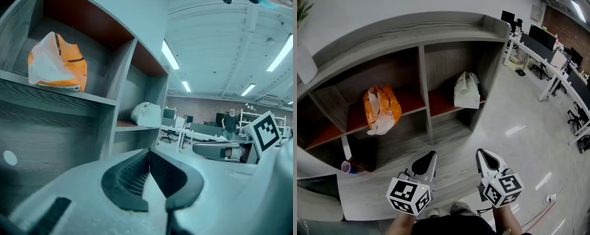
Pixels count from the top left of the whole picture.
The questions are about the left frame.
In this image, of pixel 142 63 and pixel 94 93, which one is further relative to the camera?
pixel 142 63

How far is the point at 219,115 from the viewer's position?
352.9 cm

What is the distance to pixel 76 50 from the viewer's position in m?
0.095

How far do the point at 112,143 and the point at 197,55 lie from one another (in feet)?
9.340

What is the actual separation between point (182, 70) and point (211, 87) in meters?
1.958

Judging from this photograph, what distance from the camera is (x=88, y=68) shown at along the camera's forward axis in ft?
0.713

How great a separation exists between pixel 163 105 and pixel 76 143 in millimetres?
391

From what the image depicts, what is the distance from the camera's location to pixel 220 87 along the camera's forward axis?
3.017m

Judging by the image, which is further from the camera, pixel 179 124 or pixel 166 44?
pixel 179 124

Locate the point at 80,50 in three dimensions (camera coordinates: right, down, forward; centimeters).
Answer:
(-21.6, -21.1, 17.5)

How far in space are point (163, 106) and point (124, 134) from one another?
0.774 feet

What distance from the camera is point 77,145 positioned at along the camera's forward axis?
9.24 inches

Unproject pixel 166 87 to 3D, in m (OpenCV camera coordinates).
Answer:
(0.104, -0.147, 0.398)

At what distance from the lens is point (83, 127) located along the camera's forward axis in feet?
0.802

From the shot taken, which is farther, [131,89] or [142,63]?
[131,89]

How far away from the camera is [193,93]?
4.232 metres

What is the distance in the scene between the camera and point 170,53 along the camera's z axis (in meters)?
1.538
